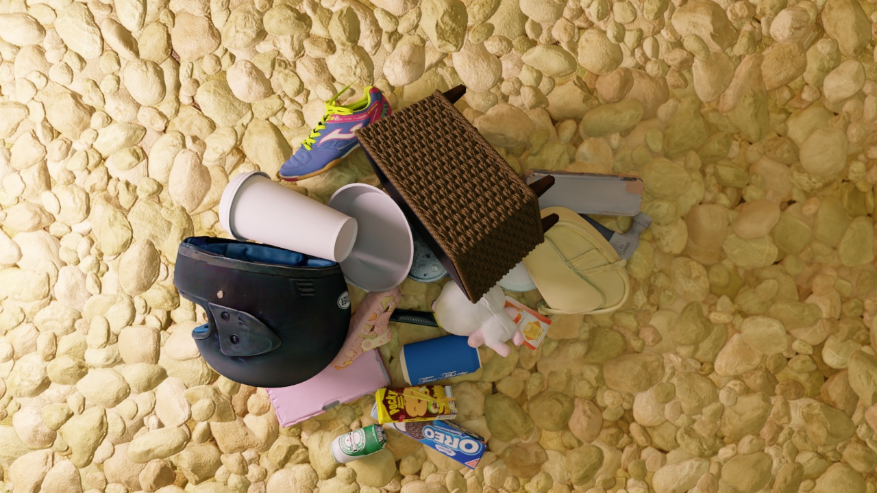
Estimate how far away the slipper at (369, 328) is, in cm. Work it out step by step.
Edge pixels: (398, 288), (329, 366)
True size parallel to the image plane: about 19.5 cm
Size in pixels = sqrt((398 - 329)^2 + (366 - 288)^2) = 104 px
Focal length: about 630 px
Depth = focal length * true size / size in pixels = 630 * 19.5 / 104 = 118.1 cm
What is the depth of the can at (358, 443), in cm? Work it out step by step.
Edge pixels: (332, 453), (385, 434)
True size parallel to the image plane: about 10.9 cm
Size in pixels = sqrt((385 - 332)^2 + (453 - 434)^2) = 56 px
Depth = focal length * true size / size in pixels = 630 * 10.9 / 56 = 122.6 cm
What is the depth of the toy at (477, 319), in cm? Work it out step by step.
Edge pixels: (434, 316), (514, 316)
True size parallel to the image plane: about 14.8 cm
Size in pixels = 514 - 434 = 80 px
Depth = focal length * true size / size in pixels = 630 * 14.8 / 80 = 116.5 cm
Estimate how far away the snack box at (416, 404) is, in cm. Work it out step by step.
Edge pixels: (375, 406), (454, 401)
True size parallel to the image plane: about 14.9 cm
Size in pixels = sqrt((454 - 375)^2 + (406 - 401)^2) = 79 px
Depth = focal length * true size / size in pixels = 630 * 14.9 / 79 = 118.8 cm
